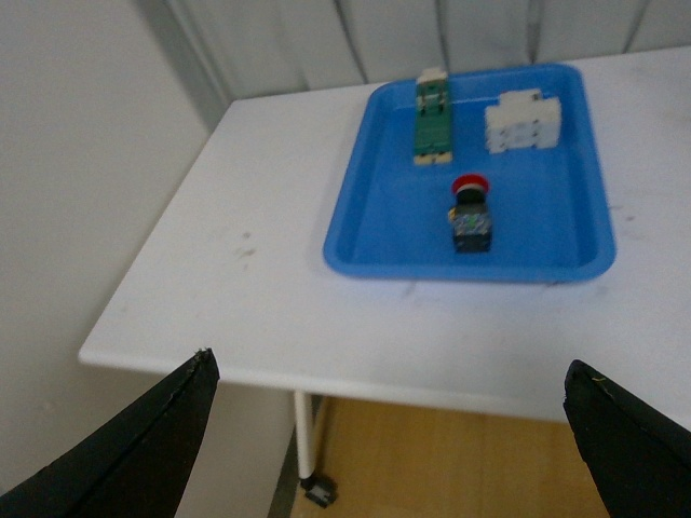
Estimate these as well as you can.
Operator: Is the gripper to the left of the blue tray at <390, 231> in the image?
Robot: Yes
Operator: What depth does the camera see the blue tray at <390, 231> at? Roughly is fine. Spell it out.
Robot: Forty-eight centimetres
